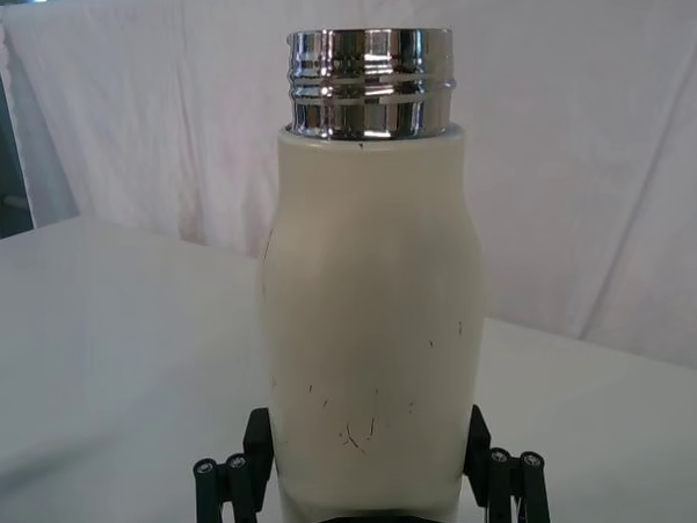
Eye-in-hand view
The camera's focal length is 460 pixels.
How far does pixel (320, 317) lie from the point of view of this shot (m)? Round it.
0.11

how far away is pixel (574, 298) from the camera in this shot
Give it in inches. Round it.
17

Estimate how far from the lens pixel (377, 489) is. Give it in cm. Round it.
14

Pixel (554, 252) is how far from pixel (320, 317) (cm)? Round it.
37

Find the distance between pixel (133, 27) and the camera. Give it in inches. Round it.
24

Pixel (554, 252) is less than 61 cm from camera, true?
yes

